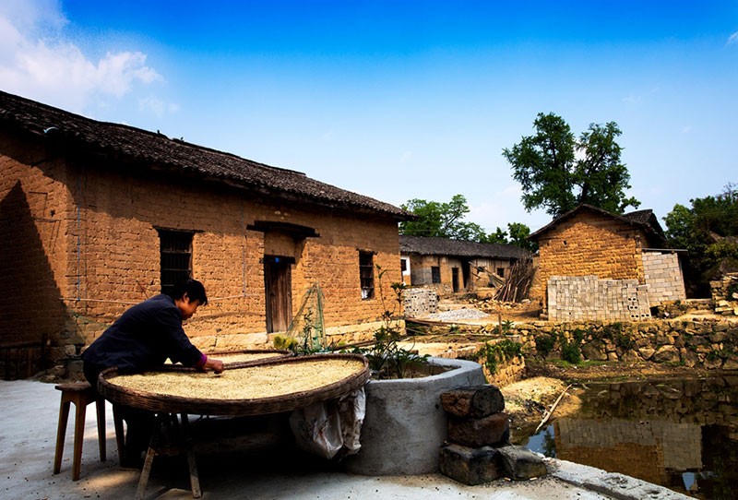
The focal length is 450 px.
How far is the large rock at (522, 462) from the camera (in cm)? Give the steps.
Edge pixels: (501, 464), (546, 464)
Real size ~ 29.1 cm
Size in pixels = 546 - 501 = 45 px
Depth = focal length * real size / size in pixels = 450 * 29.1 / 45 = 291.0 cm
